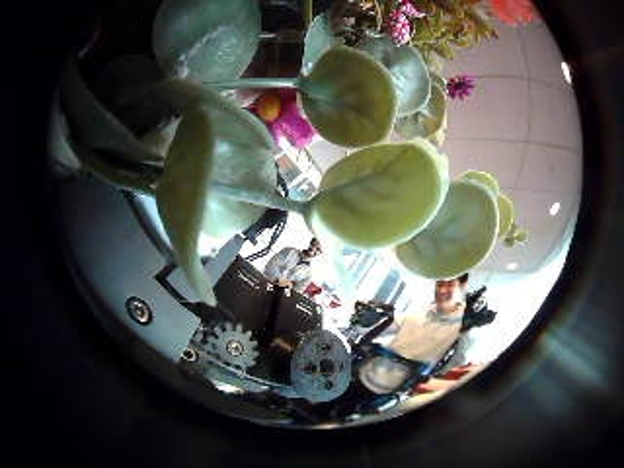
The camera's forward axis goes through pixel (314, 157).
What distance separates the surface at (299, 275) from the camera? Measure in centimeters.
114.7 cm
